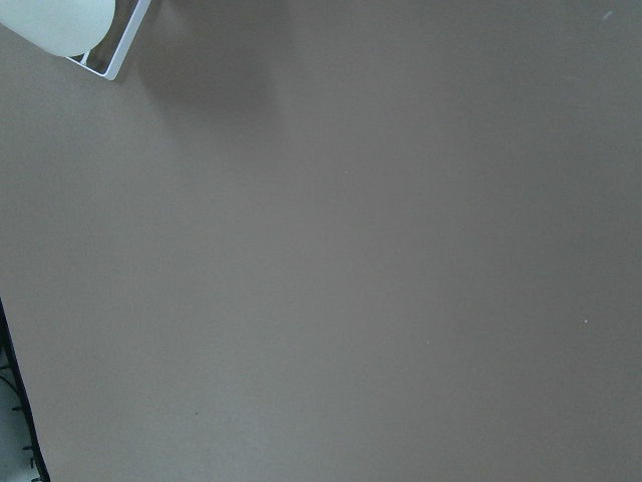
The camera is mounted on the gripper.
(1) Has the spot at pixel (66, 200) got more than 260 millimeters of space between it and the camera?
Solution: Yes.
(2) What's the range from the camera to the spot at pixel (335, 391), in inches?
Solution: 16.5
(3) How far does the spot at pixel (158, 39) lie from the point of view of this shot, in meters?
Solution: 0.411
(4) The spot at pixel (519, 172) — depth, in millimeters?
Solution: 388
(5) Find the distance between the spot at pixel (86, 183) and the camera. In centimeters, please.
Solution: 42.8
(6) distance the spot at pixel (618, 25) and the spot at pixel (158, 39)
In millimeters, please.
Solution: 383
